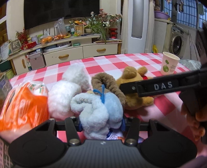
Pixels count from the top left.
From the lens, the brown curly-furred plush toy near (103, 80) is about 16.8 cm away.
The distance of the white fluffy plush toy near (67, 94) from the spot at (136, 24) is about 139.1 cm.
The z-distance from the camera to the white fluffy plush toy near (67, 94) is 15.5 cm.
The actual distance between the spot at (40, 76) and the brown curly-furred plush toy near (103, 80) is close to 26.2 cm.
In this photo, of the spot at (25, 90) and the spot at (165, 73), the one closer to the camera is the spot at (25, 90).
